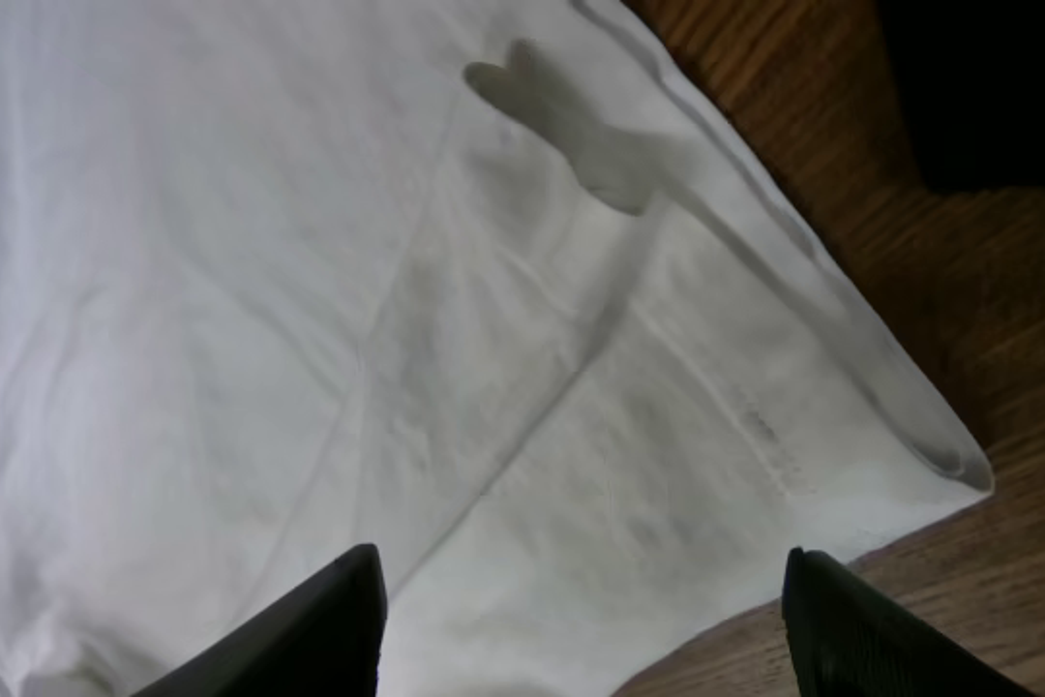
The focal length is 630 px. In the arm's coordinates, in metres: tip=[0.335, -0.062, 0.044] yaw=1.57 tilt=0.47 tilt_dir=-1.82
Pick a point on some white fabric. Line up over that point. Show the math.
White fabric: at (343, 339)
Where the gripper would land: (707, 433)
Gap right in the image ≈ -0.115 m
Gap up in the image ≈ 0.005 m
Image right, in the arm's axes = (cos(yaw), sin(yaw)) = (cos(1.57), sin(1.57)) = (0.001, 1.000)
Image up, in the arm's axes = (-sin(yaw), cos(yaw)) = (-1.000, 0.001)
Move = gap right × image right + gap up × image up = -0.115 × (0.001, 1.000) + 0.005 × (-1.000, 0.001) = (-0.005, -0.115) m
Target = tip + move = (0.335, -0.062) + (-0.005, -0.115) = (0.330, -0.177) m
Length of the move = √((-0.005)² + (-0.115)²) = 0.115 m
Lined up before moving (within 0.02 m)? 0.115 ≥ 0.02, so no
